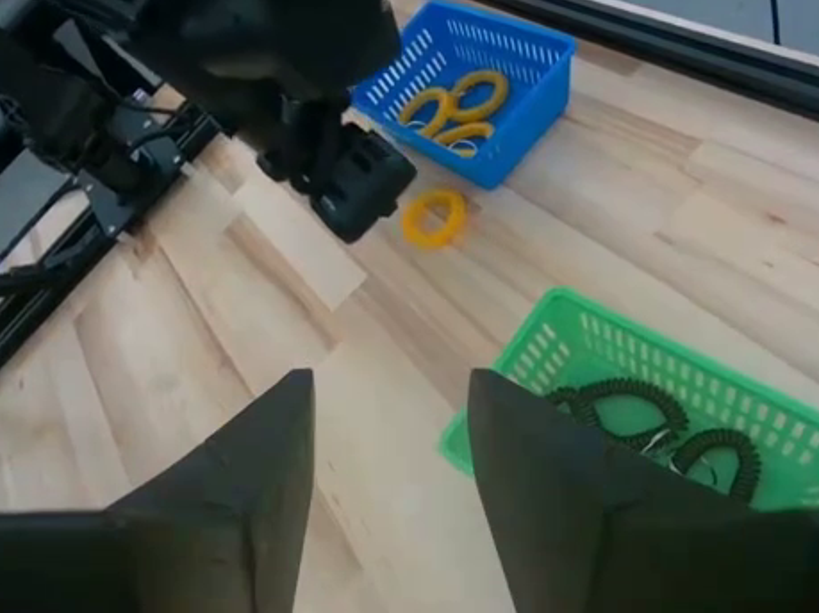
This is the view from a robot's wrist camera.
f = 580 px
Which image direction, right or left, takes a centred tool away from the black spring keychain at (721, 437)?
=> left
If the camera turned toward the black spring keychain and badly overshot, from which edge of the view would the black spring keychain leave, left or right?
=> left
